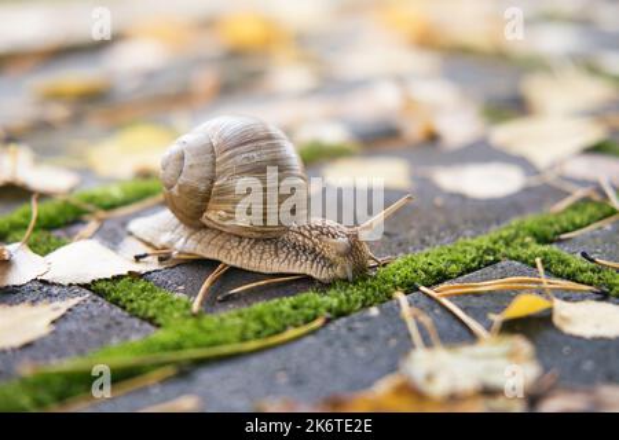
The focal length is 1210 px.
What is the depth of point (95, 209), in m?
0.36
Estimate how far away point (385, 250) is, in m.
0.33
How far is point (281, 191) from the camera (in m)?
0.32
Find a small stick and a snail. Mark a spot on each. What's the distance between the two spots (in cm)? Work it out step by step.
Small stick: pixel (183, 352), depth ~ 27.2 cm
Snail: pixel (219, 211), depth ~ 32.1 cm
Difference across the image ~ 3.2 cm
Depth difference = 32.1 - 27.2 = 4.9 cm
Total distance = sqrt(difference across the image**2 + depth difference**2) = sqrt(3.2**2 + 4.9**2) = 5.9 cm
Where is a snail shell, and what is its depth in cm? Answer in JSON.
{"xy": [222, 172], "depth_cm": 32.0}
